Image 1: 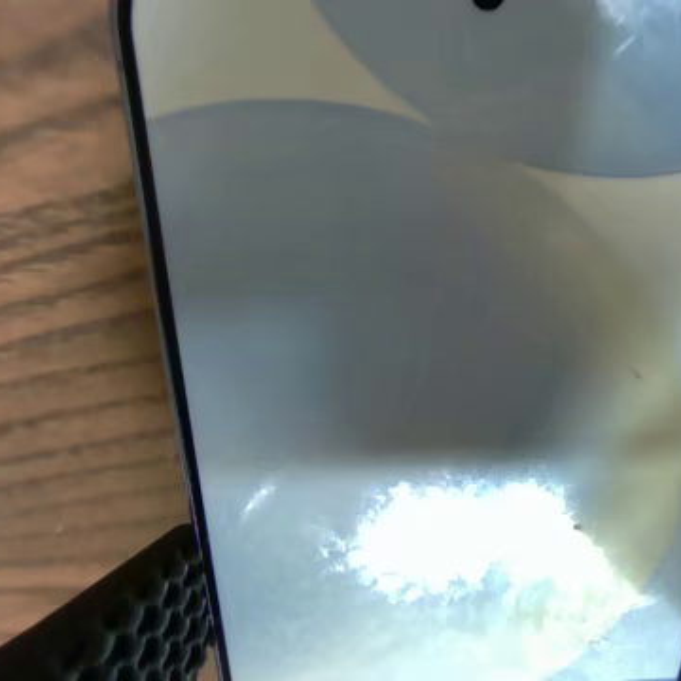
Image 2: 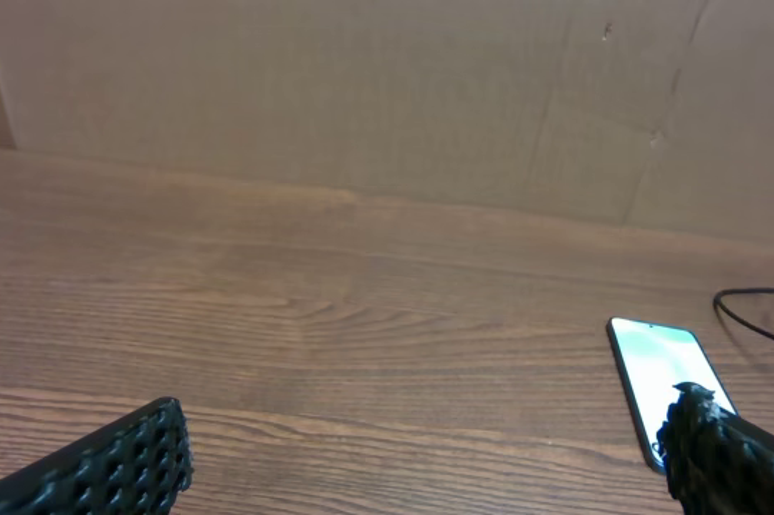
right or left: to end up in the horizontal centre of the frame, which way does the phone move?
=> Left
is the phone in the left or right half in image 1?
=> Right
